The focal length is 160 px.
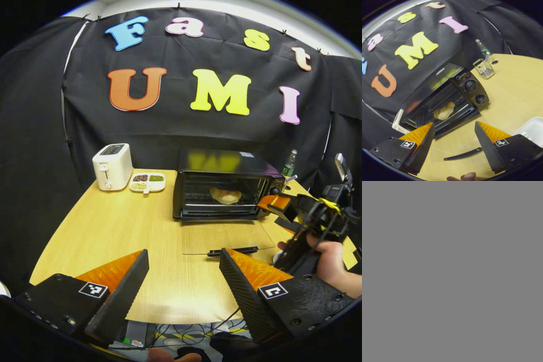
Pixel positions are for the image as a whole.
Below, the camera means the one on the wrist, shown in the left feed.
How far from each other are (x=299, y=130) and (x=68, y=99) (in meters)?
1.331

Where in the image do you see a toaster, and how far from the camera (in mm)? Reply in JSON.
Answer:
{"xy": [112, 166], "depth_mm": 541}

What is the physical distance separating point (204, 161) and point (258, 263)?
1.239ft

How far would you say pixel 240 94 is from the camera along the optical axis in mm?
701

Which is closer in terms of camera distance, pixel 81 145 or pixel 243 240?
pixel 243 240

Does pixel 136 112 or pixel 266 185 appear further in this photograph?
pixel 136 112

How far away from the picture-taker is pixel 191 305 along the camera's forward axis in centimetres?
23.0

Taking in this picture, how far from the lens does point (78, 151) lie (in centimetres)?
75.9

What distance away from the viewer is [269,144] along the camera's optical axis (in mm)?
817

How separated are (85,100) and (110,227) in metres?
0.710

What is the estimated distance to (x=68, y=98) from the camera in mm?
564

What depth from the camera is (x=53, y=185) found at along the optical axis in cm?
64.0

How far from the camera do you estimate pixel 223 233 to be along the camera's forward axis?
1.404ft

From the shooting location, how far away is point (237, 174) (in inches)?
15.34

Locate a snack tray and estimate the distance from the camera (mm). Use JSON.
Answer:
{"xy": [148, 182], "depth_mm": 647}

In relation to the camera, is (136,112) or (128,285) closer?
(128,285)

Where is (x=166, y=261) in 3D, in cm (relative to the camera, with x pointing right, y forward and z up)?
(-3.7, 33.9, -21.9)

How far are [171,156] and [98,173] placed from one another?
40.8 centimetres

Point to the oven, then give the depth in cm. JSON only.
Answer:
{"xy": [222, 188], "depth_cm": 49.4}

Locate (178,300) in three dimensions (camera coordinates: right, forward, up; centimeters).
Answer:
(-1.0, 24.1, -27.7)
